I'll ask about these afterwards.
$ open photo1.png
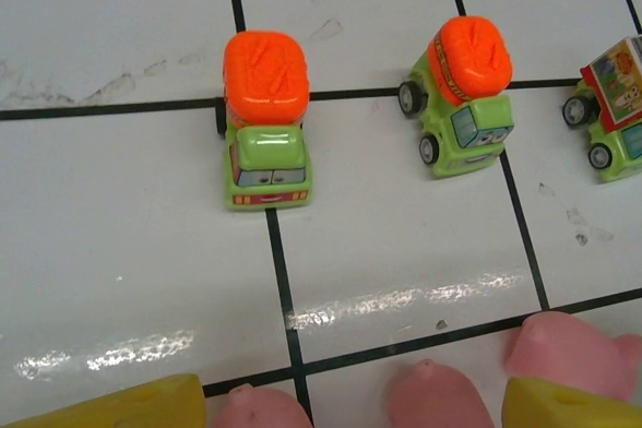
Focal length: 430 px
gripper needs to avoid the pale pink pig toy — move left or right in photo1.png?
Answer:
left
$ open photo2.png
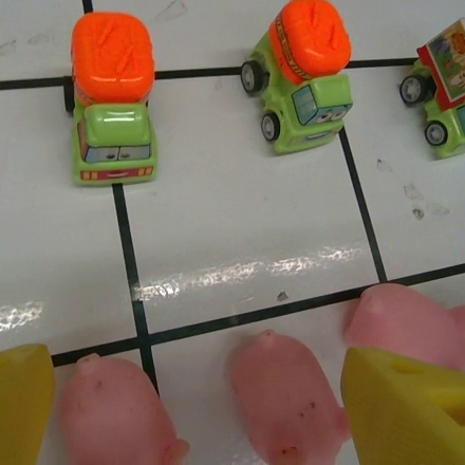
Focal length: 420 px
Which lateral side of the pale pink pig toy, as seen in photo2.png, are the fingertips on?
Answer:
left
